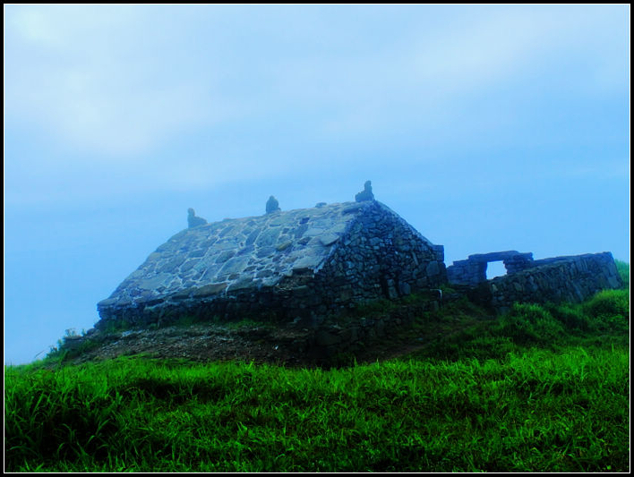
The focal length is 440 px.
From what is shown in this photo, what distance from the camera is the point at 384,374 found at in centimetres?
591

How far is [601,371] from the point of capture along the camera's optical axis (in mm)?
5254

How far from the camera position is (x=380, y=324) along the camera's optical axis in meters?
11.1

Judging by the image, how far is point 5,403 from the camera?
4324mm

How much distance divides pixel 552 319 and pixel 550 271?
4329mm

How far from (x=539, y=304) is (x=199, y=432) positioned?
448 inches

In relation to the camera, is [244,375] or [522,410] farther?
[244,375]

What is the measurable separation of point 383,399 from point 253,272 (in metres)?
8.32

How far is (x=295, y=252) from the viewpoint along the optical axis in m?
12.6

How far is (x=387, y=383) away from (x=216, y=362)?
3624mm

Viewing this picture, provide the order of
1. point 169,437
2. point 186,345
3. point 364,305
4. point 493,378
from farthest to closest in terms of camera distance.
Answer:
point 364,305
point 186,345
point 493,378
point 169,437

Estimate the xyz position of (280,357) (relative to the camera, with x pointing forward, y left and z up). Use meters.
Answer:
(9.18, 0.76, -2.51)

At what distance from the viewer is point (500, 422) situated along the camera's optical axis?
13.5 ft

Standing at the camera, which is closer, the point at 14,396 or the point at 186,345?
the point at 14,396

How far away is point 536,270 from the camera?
13.8m

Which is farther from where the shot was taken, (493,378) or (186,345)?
(186,345)

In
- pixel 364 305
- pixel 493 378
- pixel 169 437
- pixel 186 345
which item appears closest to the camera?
pixel 169 437

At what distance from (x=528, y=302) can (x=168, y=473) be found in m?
12.2

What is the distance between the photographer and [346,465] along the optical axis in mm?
3473

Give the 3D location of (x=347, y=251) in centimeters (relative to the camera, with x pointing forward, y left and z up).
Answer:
(1233, -87, -38)

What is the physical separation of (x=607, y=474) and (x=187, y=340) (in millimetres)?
8638

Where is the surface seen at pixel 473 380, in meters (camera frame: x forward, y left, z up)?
(5.26, -1.89, -1.72)

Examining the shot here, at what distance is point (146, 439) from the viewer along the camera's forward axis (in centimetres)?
411
